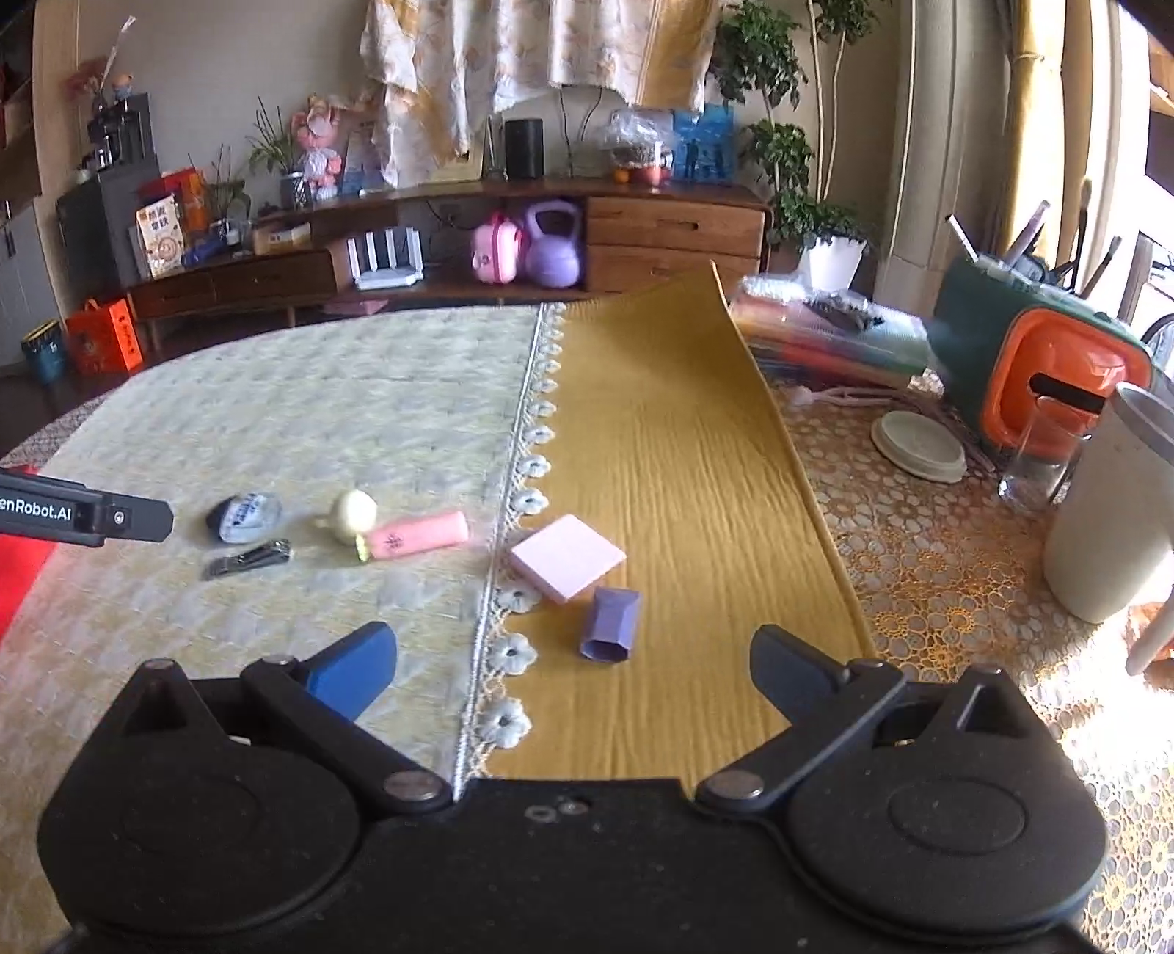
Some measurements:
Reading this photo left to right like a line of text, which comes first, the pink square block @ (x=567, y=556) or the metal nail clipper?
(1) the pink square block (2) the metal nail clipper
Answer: 2
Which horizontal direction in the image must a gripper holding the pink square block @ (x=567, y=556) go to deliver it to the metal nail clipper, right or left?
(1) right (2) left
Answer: 2
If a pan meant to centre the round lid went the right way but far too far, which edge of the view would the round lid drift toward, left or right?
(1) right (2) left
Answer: 2
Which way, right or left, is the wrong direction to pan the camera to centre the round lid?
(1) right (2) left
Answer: 2
